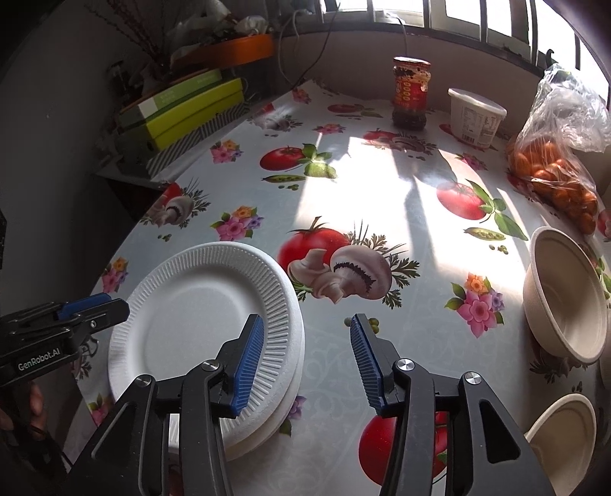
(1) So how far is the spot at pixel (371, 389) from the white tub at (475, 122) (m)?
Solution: 0.43 m.
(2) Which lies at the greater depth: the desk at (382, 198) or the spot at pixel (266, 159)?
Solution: The spot at pixel (266, 159).
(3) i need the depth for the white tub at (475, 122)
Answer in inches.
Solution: 11 in.
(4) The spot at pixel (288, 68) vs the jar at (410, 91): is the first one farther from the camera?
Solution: Yes.
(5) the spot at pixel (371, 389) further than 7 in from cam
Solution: No.
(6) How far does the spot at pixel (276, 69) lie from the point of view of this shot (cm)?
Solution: 52 cm.
